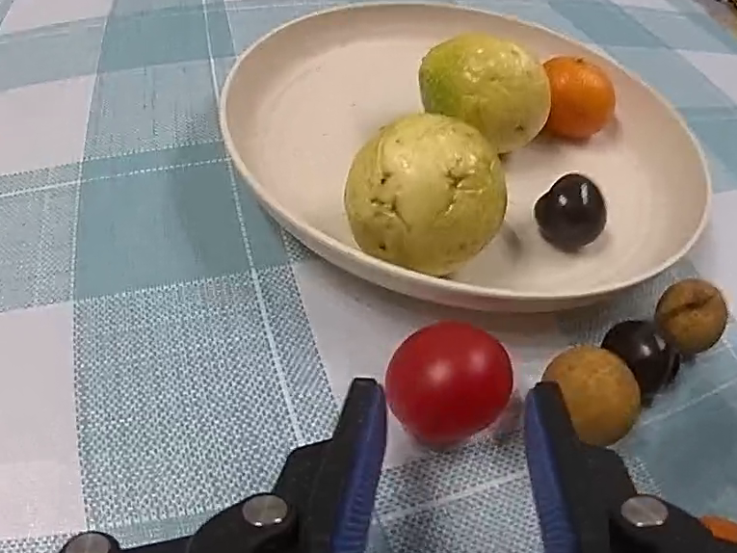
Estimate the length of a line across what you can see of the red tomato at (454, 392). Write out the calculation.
Real size ≈ 2.9 cm
Edges: (422, 327), (475, 433)
Apparent size = √((475 - 422)² + (433 - 327)²) = 119 px
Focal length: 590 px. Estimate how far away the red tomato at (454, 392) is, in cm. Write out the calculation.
Depth = focal length · real size / apparent size = 590 · 2.9 / 119 = 14.4 cm
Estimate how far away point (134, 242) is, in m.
0.179
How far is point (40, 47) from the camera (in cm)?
25.4
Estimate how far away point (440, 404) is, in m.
0.135
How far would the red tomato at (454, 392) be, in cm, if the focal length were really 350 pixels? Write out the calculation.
Depth = focal length · real size / apparent size = 350 · 2.9 / 119 = 8.5 cm
